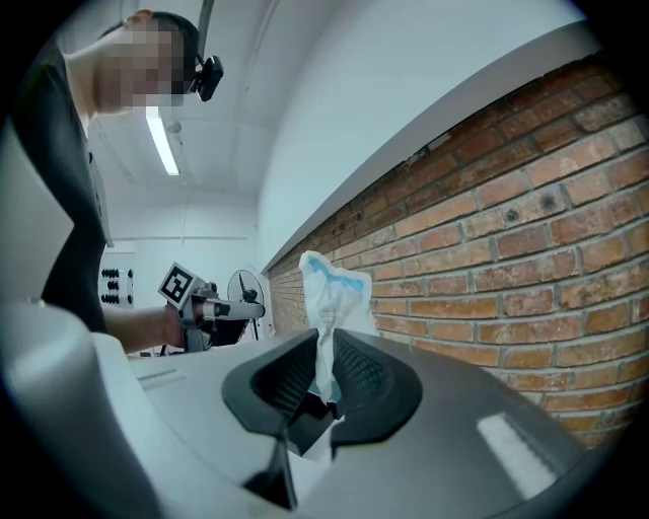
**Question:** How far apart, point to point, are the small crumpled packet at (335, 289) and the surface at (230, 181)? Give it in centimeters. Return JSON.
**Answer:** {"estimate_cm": 339.4}

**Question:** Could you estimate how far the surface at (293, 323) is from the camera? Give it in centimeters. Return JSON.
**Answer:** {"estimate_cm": 141.6}

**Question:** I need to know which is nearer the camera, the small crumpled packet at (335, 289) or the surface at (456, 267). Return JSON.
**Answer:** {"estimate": "small crumpled packet at (335, 289)"}

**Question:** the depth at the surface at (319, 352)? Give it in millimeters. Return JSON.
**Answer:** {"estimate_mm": 101}

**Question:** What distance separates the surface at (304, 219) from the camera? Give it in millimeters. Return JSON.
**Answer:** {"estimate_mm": 716}

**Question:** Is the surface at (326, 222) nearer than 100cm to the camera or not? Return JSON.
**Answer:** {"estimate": true}

